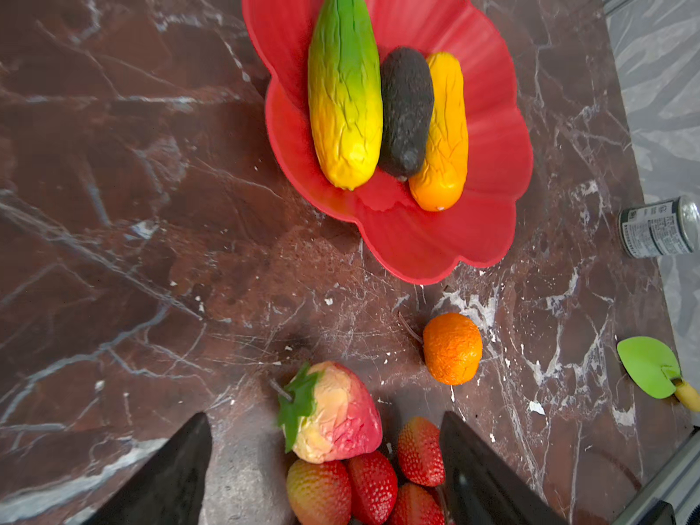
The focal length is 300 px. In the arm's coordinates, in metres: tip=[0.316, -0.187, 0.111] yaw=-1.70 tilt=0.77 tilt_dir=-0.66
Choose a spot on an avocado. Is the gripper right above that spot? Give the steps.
Avocado: at (406, 77)
Going straight down, the gripper lands at: (248, 377)
Offset right in the image ≈ 0.088 m
Offset up in the image ≈ 0.189 m
Image right, in the arm's axes = (cos(yaw), sin(yaw)) = (cos(-1.70), sin(-1.70)) = (-0.129, -0.992)
Image up, in the arm's axes = (-sin(yaw), cos(yaw)) = (0.992, -0.129)
Move = offset right * image right + offset up * image up = 0.088 * (-0.129, -0.992) + 0.189 * (0.992, -0.129) = (0.176, -0.112) m
Target = tip + move = (0.316, -0.187) + (0.176, -0.112) = (0.492, -0.299) m
Length of the move = sqrt(0.176^2 + (-0.112)^2) = 0.209 m
Lined up (within 0.02 m)? 0.209 >= 0.02, so no
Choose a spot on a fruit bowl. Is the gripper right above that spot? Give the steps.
Fruit bowl: at (418, 241)
Going straight down, the gripper lands at: (248, 377)
Offset right in the image ≈ 0.118 m
Offset up in the image ≈ 0.088 m
Image right, in the arm's axes = (cos(yaw), sin(yaw)) = (cos(-1.70), sin(-1.70)) = (-0.129, -0.992)
Image up, in the arm's axes = (-sin(yaw), cos(yaw)) = (0.992, -0.129)
Move = offset right * image right + offset up * image up = 0.118 * (-0.129, -0.992) + 0.088 * (0.992, -0.129) = (0.072, -0.128) m
Target = tip + move = (0.316, -0.187) + (0.072, -0.128) = (0.388, -0.315) m
Length of the move = sqrt(0.072^2 + (-0.128)^2) = 0.147 m
Lined up (within 0.02 m)? 0.147 >= 0.02, so no
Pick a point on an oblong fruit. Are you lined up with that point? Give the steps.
Oblong fruit: at (345, 84)
Going straight down, the gripper lands at: (248, 377)
Offset right in the image ≈ 0.040 m
Offset up in the image ≈ 0.169 m
Image right, in the arm's axes = (cos(yaw), sin(yaw)) = (cos(-1.70), sin(-1.70)) = (-0.129, -0.992)
Image up, in the arm's axes = (-sin(yaw), cos(yaw)) = (0.992, -0.129)
Move = offset right * image right + offset up * image up = 0.040 * (-0.129, -0.992) + 0.169 * (0.992, -0.129) = (0.162, -0.061) m
Target = tip + move = (0.316, -0.187) + (0.162, -0.061) = (0.478, -0.248) m
Length of the move = sqrt(0.162^2 + (-0.061)^2) = 0.173 m
Lined up (within 0.02 m)? 0.173 >= 0.02, so no
